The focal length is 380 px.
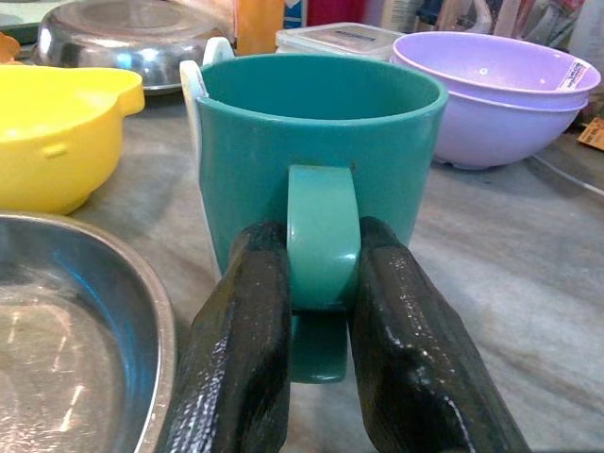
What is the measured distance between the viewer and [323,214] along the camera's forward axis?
3.18 inches

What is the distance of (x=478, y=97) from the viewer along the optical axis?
0.780 feet

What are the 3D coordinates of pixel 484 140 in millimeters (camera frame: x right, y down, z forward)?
(128, -57, 260)

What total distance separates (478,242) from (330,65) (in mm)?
138

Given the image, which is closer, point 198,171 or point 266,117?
point 266,117

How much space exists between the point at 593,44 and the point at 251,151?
0.45m

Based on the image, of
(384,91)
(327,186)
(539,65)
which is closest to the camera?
(327,186)

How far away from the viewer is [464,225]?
24.0cm

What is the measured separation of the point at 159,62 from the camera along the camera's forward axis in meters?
0.33

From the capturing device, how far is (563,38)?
0.40 m

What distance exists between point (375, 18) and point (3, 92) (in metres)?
0.49

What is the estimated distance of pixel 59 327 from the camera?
0.15 meters

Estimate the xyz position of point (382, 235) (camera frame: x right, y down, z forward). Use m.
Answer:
(0.018, 0.003, 0.084)

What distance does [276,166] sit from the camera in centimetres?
10.0

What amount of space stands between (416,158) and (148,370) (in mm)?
106

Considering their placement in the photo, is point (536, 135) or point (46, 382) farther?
point (536, 135)

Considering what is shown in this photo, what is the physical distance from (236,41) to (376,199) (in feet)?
1.15

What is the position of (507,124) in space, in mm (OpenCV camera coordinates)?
(136, -64, 246)

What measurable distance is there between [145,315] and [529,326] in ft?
0.56

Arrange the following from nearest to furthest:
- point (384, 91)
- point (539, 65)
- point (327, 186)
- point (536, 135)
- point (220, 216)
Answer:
point (327, 186) → point (220, 216) → point (384, 91) → point (536, 135) → point (539, 65)

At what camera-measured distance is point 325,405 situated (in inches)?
5.36

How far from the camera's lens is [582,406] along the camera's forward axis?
0.479ft

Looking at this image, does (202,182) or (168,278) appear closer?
(202,182)
